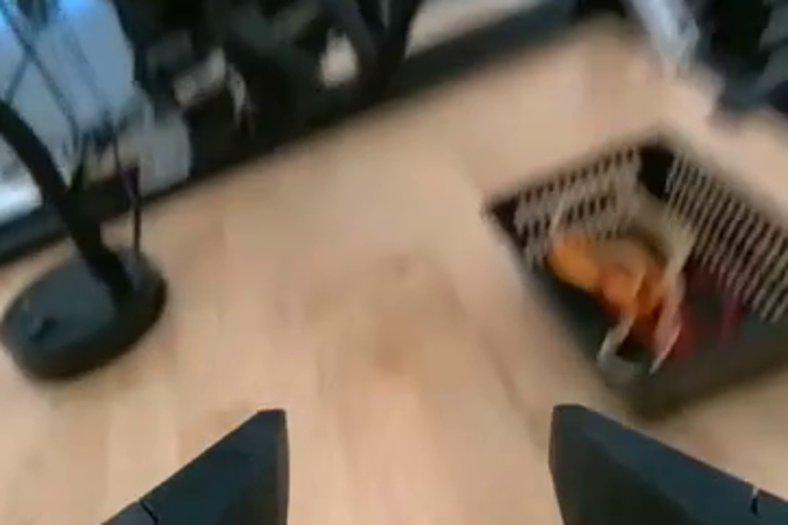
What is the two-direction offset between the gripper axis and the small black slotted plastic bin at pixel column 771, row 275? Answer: right: 7.4 in / down: 1.7 in
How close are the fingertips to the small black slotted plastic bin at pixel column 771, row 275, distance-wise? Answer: ~11.5 in
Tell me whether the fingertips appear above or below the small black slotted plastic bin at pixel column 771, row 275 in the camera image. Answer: below
